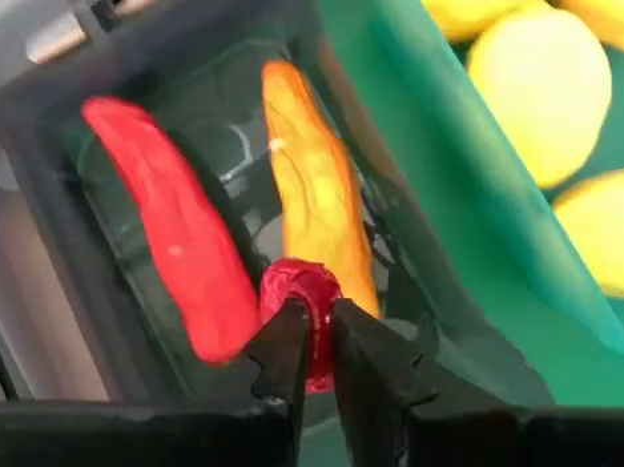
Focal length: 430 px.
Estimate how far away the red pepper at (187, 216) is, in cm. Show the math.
Actual span ≈ 3.1 cm
Opposite edges: (146, 236), (211, 205)
Span in the image = √((211 - 146)² + (236 - 205)²) = 72 px
Distance from the camera = focal length × actual span / span in the image = 430 × 3.1 / 72 = 18.5 cm
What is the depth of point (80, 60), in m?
0.173
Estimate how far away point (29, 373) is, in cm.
21.5
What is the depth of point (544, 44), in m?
0.156
